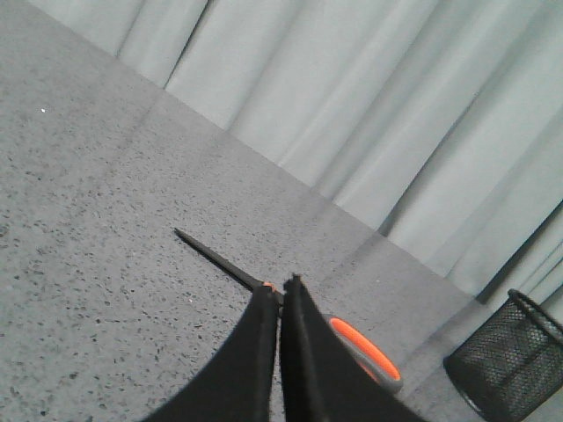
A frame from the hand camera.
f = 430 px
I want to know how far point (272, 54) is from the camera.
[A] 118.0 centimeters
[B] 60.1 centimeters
B
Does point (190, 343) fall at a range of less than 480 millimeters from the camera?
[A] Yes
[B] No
A
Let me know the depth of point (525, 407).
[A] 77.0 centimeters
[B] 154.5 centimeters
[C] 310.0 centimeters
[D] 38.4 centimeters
D
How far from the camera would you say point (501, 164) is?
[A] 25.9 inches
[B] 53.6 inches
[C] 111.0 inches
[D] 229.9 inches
A
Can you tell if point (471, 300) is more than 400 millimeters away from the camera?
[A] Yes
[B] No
A
